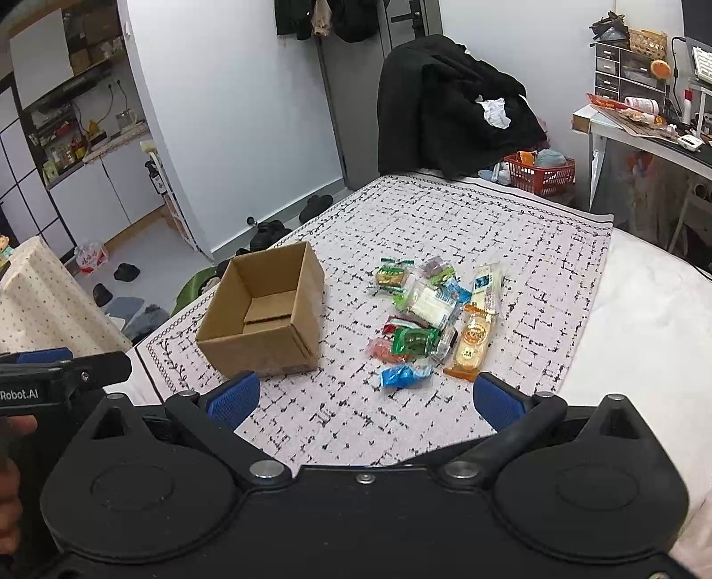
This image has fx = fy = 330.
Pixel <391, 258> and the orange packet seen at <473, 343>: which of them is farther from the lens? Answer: Pixel <391, 258>
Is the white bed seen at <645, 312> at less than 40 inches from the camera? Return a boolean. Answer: True
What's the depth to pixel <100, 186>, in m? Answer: 1.82 metres
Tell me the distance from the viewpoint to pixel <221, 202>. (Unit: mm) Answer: 1479 millimetres
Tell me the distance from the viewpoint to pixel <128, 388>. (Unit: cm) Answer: 48 centimetres
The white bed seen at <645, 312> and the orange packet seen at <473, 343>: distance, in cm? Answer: 33 centimetres
